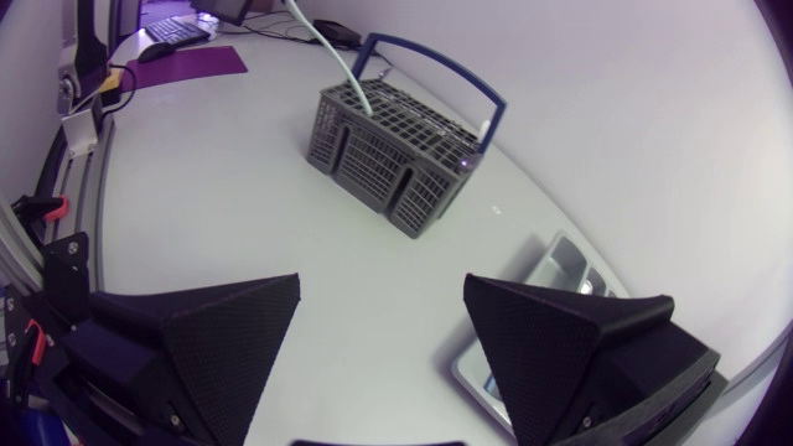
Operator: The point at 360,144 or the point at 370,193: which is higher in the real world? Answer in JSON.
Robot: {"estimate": "point at 360,144"}
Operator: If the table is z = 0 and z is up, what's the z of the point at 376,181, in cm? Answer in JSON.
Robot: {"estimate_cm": 4.7}
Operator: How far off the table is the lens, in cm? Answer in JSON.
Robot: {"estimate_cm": 27.1}
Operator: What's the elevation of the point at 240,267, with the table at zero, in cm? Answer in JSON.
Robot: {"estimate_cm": 0.0}
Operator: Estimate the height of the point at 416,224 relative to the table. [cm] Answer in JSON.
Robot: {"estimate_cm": 2.6}
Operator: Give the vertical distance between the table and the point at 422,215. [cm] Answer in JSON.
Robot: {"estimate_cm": 4.5}
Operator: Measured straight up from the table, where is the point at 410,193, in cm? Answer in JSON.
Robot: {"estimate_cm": 6.2}
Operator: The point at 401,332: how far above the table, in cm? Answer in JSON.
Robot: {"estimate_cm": 0.0}
